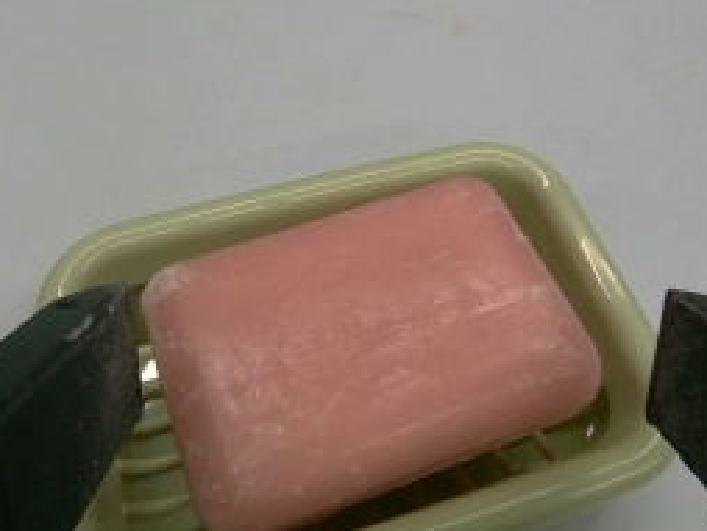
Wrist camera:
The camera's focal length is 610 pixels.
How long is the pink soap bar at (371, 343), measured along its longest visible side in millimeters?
Approximately 74 mm.
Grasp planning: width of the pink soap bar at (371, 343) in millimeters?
Approximately 51 mm.
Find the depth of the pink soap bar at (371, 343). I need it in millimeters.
Approximately 108 mm.
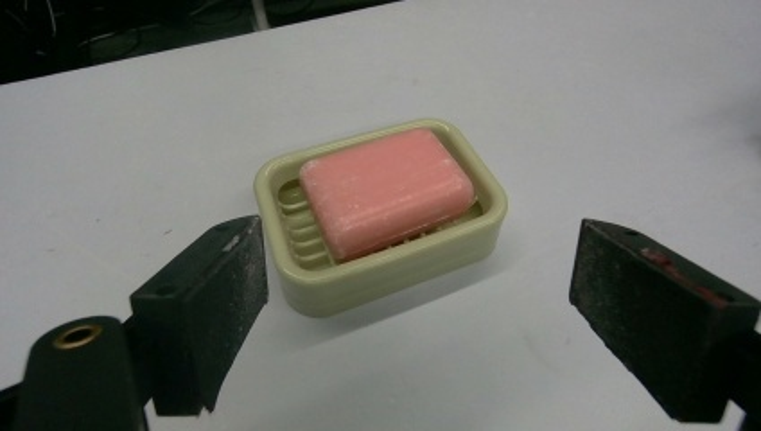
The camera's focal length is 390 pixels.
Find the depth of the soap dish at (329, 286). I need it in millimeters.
Approximately 177 mm.
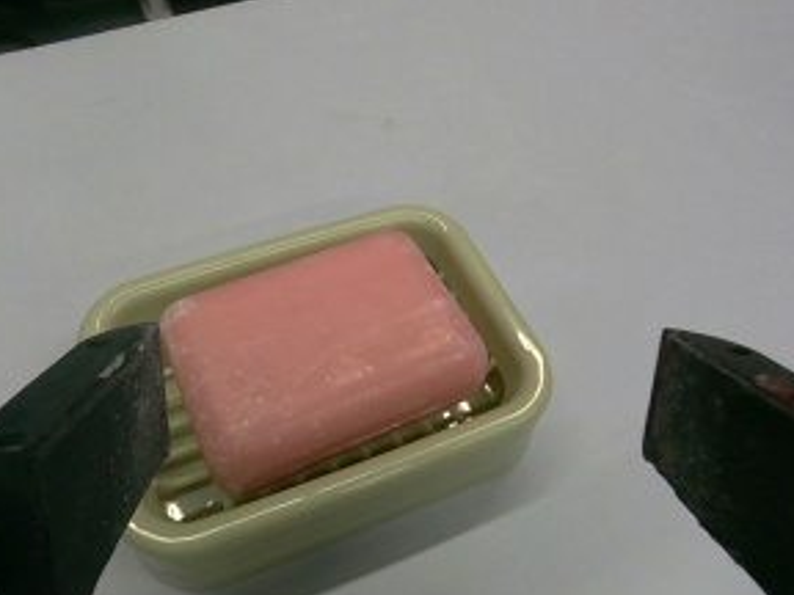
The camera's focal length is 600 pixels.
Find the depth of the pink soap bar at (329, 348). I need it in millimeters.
Approximately 153 mm.
